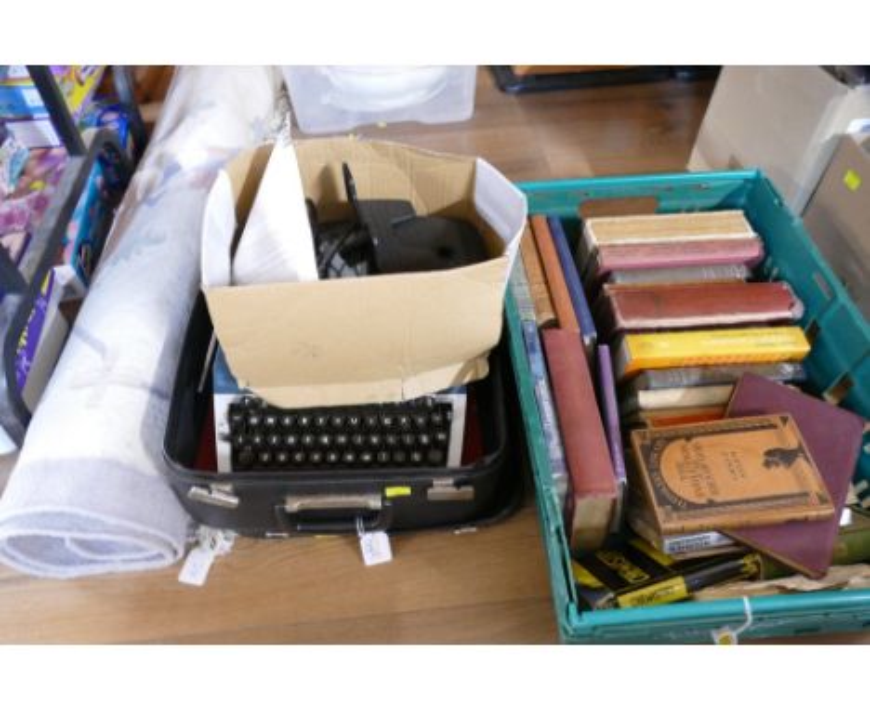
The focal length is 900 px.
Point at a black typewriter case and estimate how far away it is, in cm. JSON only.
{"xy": [342, 487], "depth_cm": 94.5}
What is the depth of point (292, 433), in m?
0.97
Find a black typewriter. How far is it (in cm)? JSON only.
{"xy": [333, 432], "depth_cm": 97.1}
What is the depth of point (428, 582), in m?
1.01
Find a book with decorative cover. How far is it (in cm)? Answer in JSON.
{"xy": [727, 474], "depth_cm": 92.2}
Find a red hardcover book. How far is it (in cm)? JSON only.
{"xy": [580, 443], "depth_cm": 93.9}
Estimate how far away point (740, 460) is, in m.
0.93
